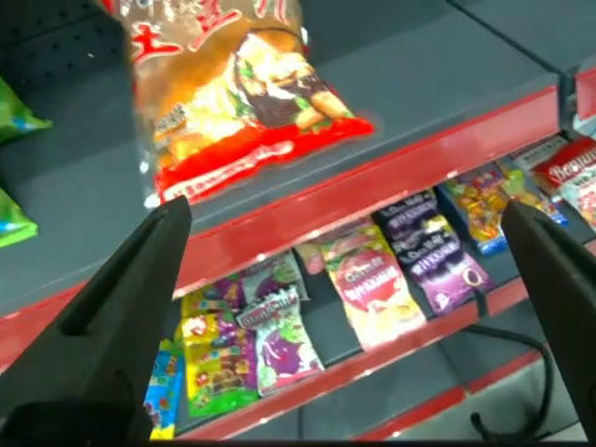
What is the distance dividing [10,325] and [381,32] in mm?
414

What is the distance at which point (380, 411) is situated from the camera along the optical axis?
94.1cm

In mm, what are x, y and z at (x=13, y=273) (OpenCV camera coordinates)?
(-217, 39, 322)

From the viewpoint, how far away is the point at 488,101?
32.6 cm

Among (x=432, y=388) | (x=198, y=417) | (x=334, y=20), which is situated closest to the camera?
(x=334, y=20)

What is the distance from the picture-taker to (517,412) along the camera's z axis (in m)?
0.968

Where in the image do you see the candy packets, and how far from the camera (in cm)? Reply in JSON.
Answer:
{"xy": [381, 286], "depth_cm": 67.0}

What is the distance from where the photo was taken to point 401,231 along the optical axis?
735mm

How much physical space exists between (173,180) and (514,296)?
1.952 ft

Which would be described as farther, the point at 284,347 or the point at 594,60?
the point at 284,347

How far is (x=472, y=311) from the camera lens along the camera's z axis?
0.658m

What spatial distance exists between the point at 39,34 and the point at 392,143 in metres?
0.395

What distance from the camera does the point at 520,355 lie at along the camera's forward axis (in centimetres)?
96.2

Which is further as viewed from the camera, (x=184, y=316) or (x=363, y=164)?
(x=184, y=316)

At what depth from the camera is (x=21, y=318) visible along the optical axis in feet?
1.007

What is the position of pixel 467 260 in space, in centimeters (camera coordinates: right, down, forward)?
(28.6, 6.2, 67.6)

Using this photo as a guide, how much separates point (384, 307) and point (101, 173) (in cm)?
46.3

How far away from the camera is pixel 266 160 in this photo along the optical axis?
0.321m
